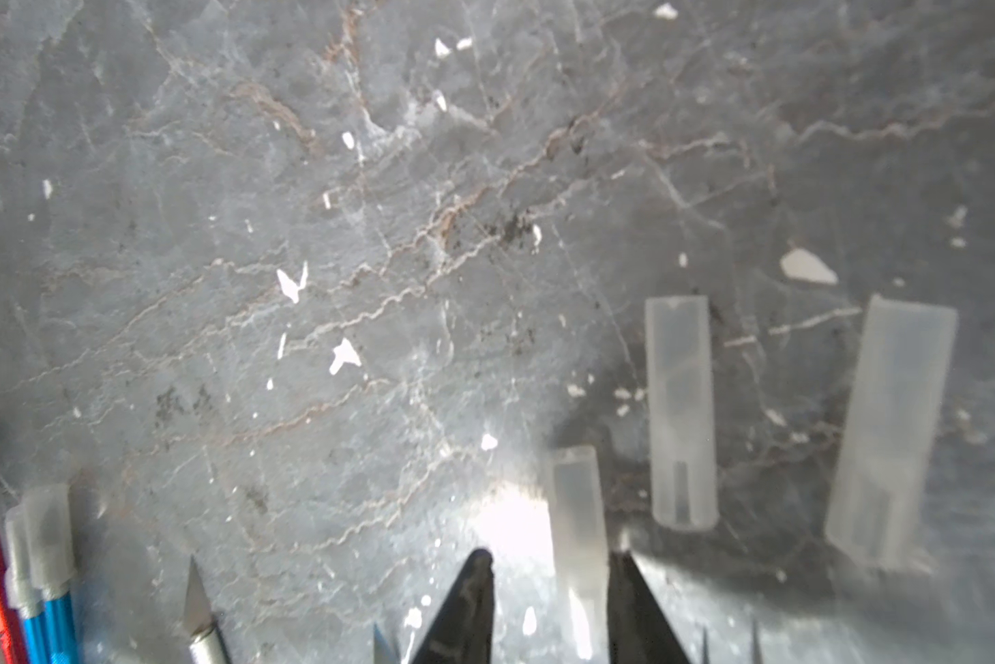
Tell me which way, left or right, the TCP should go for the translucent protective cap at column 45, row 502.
left
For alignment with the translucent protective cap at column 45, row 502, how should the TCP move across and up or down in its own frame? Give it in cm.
left: 20.5 cm / down: 5.8 cm
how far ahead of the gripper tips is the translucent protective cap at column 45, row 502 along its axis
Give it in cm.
approx. 6.8 cm
